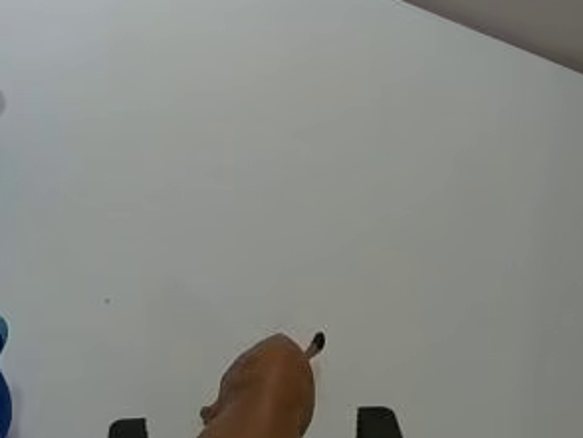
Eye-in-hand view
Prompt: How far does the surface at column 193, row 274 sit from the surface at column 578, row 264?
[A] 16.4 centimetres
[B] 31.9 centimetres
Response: A

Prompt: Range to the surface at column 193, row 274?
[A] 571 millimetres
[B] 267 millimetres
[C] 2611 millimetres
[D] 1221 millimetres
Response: B

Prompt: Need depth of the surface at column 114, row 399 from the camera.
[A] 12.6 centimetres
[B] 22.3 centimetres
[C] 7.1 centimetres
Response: B

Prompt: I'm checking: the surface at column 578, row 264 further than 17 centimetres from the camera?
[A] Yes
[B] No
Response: A

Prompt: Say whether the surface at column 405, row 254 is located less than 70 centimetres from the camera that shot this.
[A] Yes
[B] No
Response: A

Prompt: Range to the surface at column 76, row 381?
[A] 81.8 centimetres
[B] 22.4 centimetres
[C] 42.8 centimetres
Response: B

